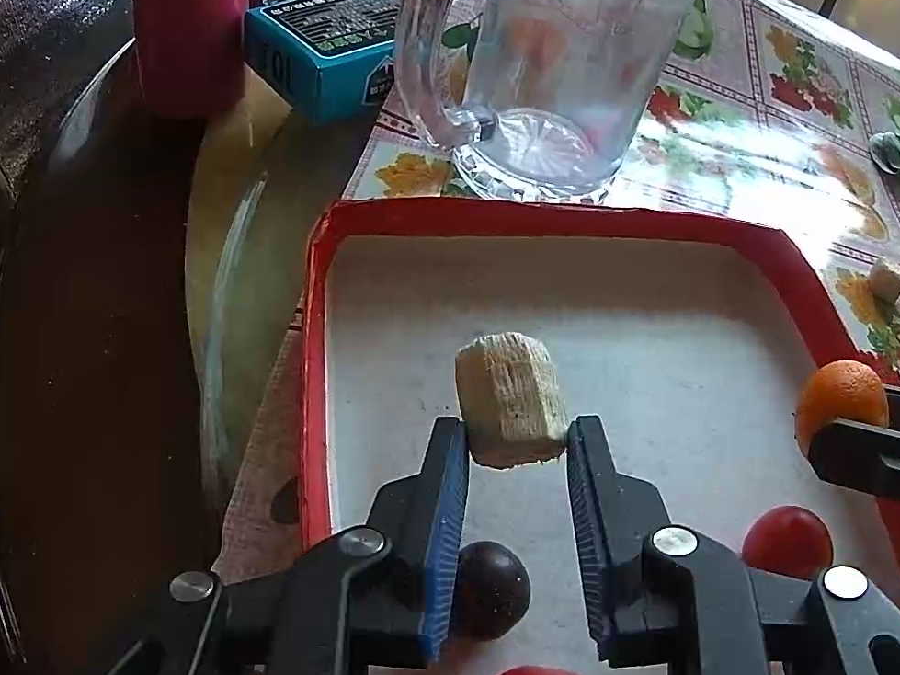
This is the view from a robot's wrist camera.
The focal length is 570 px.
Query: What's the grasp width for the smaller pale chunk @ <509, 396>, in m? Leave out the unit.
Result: 0.022
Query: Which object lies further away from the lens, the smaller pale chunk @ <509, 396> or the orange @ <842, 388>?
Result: orange
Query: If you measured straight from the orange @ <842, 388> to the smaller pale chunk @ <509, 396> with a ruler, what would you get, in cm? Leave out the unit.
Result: 10.1
